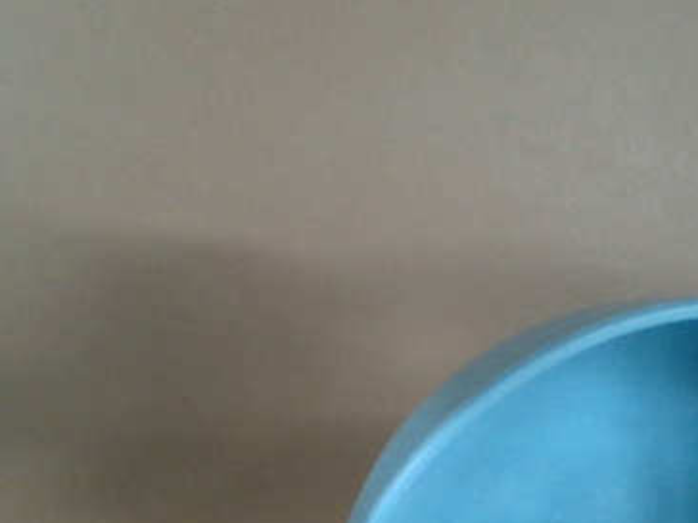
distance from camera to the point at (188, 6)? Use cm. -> 31.2 cm.
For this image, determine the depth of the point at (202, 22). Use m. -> 0.313 m.
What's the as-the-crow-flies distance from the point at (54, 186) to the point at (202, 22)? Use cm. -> 9.0 cm.
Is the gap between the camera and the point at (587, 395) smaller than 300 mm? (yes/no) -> Yes.
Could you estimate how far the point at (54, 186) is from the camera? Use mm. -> 313 mm.
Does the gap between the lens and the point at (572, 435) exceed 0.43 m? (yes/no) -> No.
